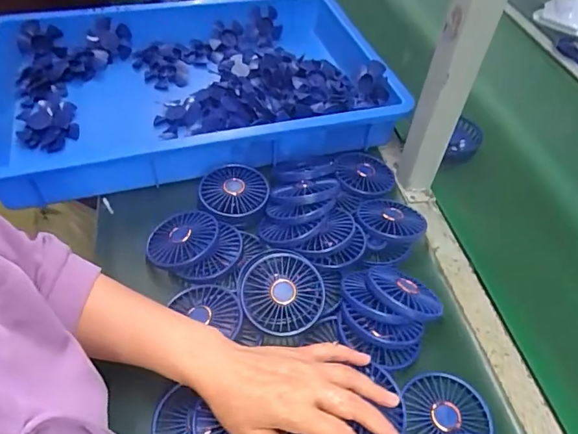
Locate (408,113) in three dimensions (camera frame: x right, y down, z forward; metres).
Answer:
(0.163, -0.141, 0.629)

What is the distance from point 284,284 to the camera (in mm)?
484

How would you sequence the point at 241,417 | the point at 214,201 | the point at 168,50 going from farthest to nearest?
1. the point at 168,50
2. the point at 214,201
3. the point at 241,417

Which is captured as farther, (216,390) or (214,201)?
(214,201)

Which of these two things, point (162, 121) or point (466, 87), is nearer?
point (466, 87)

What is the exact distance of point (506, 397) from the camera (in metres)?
0.457

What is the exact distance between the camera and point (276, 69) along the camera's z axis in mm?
731

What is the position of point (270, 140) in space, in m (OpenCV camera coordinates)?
(-0.023, -0.099, 0.594)

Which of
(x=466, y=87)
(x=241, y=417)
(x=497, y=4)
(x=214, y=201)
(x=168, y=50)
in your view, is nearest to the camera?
(x=241, y=417)

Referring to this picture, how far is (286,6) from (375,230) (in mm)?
493

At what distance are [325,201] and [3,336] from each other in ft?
1.201

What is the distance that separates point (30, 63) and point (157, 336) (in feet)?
1.960

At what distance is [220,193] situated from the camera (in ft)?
1.912

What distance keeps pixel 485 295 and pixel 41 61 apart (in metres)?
0.756

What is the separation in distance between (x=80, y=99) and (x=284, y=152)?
362mm

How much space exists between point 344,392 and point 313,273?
0.470ft

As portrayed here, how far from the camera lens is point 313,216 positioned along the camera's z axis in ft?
1.764

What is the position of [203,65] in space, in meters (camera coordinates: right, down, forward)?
(-0.151, -0.267, 0.814)

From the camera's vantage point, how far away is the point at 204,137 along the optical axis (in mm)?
578

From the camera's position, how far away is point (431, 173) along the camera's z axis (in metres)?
0.615

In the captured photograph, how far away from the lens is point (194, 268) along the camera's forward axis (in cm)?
52.6

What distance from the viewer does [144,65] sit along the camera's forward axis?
2.629 feet

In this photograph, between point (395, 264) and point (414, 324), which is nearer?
point (414, 324)
